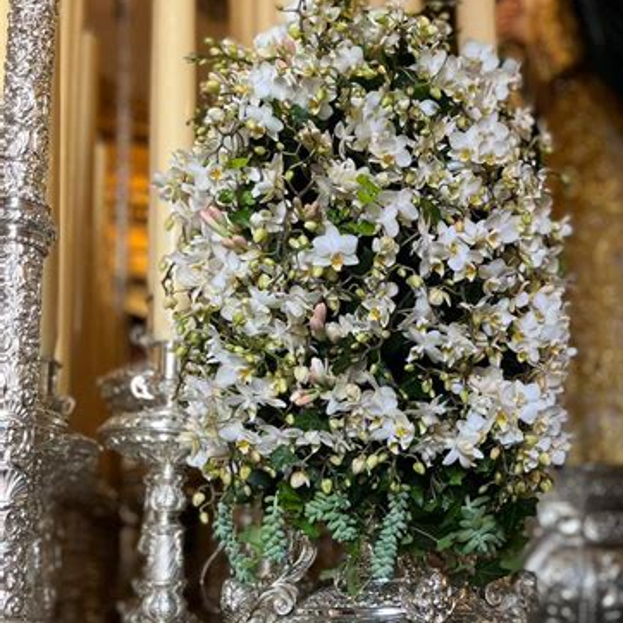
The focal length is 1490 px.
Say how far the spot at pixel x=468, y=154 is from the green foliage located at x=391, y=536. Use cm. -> roughly 32.7 centimeters
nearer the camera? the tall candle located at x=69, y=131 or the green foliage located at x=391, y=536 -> the green foliage
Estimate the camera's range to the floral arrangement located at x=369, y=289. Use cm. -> roughly 120.9 centimeters
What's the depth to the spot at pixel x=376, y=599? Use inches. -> roughly 48.9 inches
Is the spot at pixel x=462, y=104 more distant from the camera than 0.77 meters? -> yes
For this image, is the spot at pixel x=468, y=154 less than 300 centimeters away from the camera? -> yes
